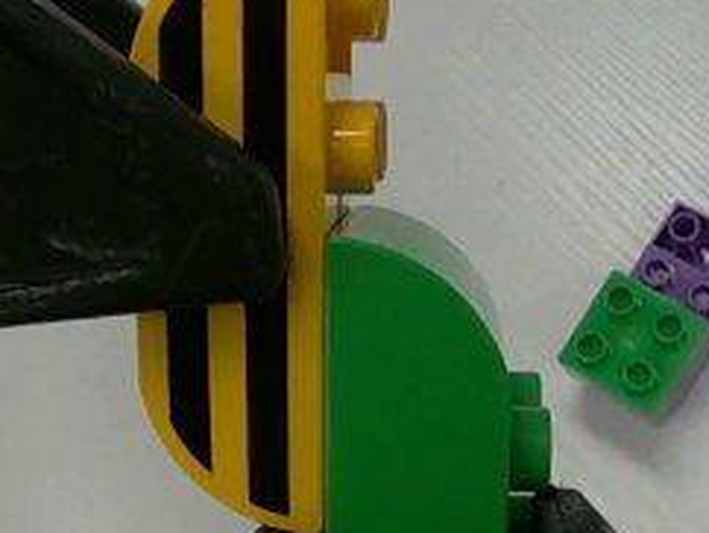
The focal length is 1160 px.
Would the green brick at pixel column 637, row 347 get closer to the centre if the camera's view shifted left?
no

With 12 o'clock as straight ahead, which is closer to the direction of the green brick at pixel column 637, row 347 for a viewer at the camera looking where it looks: 9 o'clock or 3 o'clock?
3 o'clock

Viewing this photo on a small screen that starts at the top and scrolls down, which of the purple lego at pixel column 701, row 265 or the green brick at pixel column 637, row 347 comes into view first?
the purple lego

